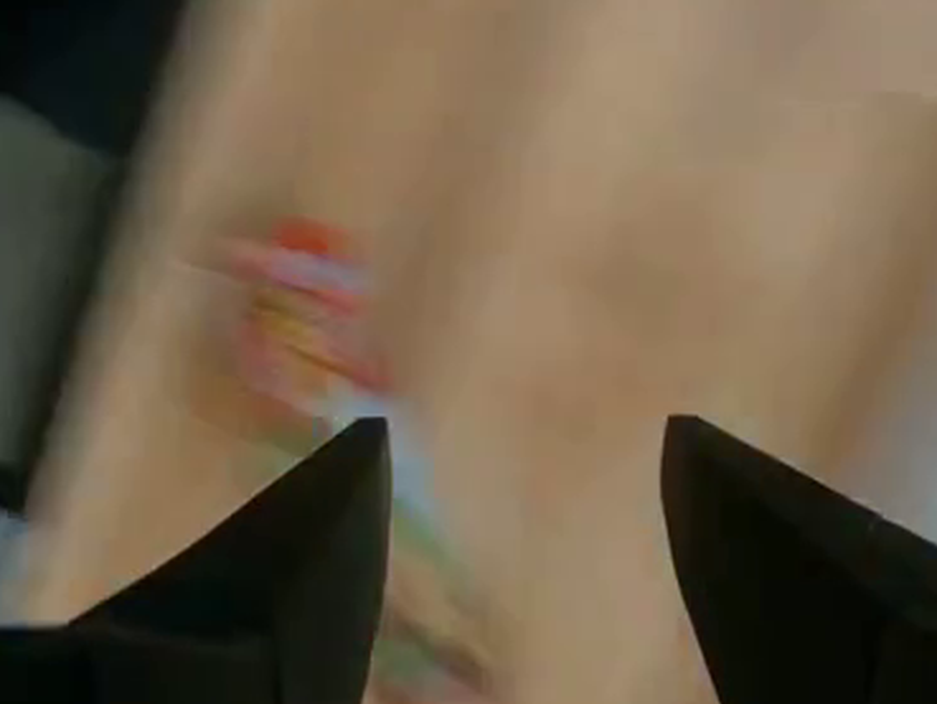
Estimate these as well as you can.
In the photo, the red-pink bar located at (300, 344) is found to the left of the gripper.
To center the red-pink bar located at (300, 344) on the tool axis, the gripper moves 5.4 centimeters to the left and 3.9 centimeters down.
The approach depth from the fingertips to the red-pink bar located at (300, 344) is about 12.5 centimeters.
